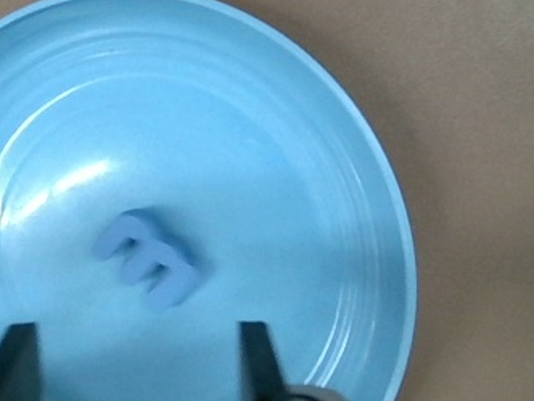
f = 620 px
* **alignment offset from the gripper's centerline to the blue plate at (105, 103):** 0.016 m left / 0.058 m up
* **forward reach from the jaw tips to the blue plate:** 0.081 m
